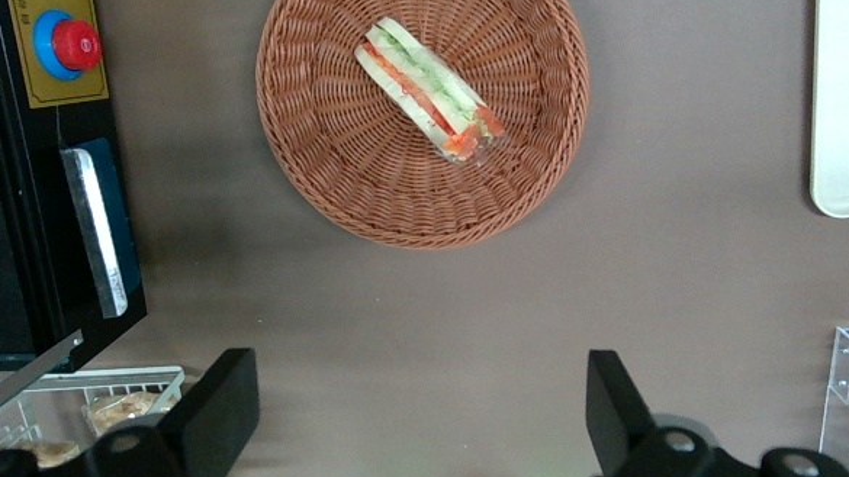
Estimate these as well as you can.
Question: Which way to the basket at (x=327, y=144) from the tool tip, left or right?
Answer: Hmm, left.

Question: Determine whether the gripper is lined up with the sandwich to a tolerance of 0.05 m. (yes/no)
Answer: no

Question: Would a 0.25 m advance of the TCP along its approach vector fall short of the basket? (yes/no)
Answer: yes

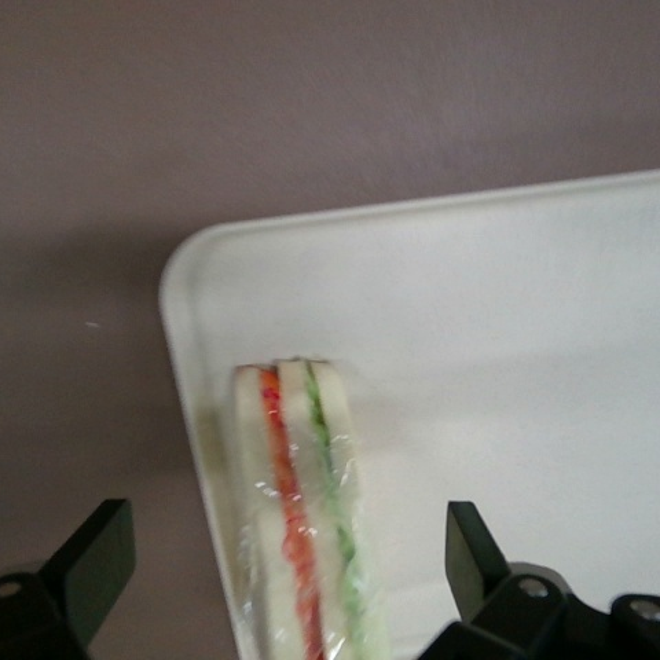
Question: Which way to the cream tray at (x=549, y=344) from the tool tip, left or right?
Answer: Hmm, right.

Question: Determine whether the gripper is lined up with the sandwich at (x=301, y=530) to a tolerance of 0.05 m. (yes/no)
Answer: yes

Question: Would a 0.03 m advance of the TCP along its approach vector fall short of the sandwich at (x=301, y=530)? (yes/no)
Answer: yes

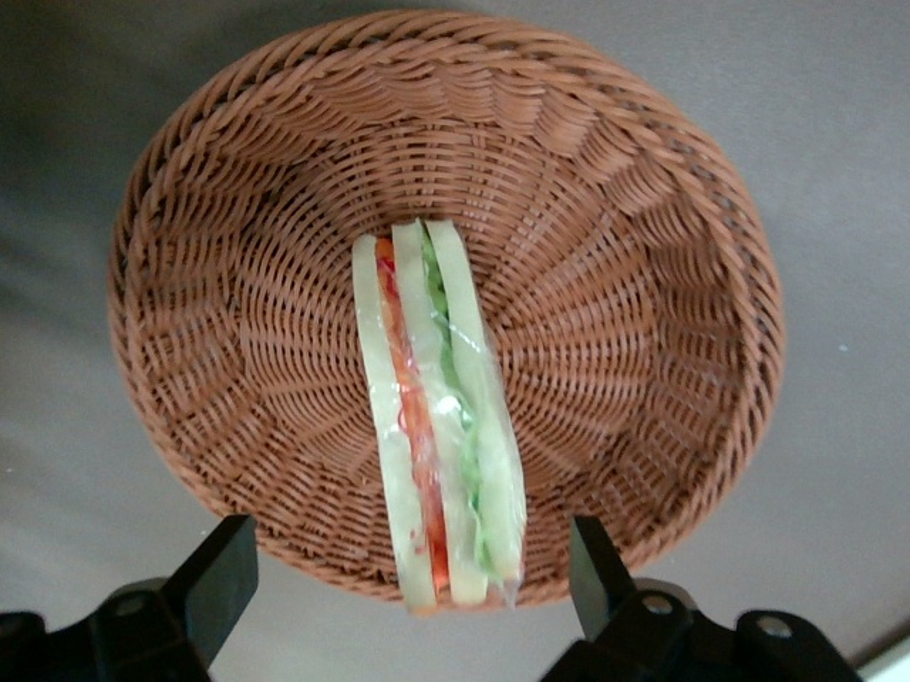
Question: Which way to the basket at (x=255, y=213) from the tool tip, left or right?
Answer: Hmm, left.

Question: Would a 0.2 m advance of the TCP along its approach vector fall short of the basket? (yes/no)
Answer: no

